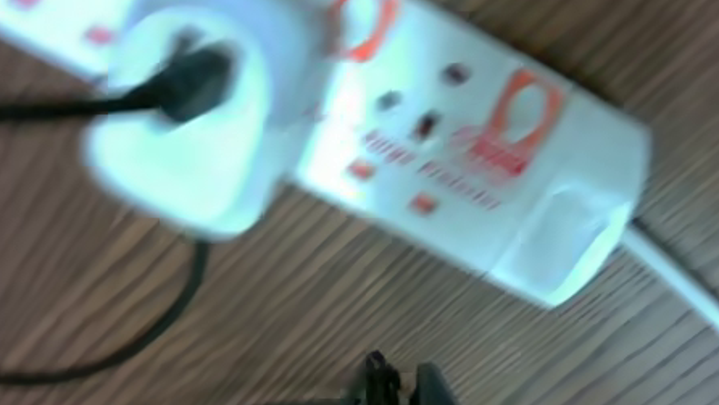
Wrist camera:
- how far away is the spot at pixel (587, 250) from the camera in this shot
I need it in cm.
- The spot at pixel (587, 250) sits about 16.0 cm away.
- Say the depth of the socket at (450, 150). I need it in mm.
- 154 mm.
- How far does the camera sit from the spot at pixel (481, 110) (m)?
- 0.149 m.
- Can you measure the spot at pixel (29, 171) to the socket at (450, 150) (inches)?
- The distance is about 6.4 in.
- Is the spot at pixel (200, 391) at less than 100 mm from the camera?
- nope
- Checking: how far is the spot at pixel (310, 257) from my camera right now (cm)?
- 20.6 cm from the camera.
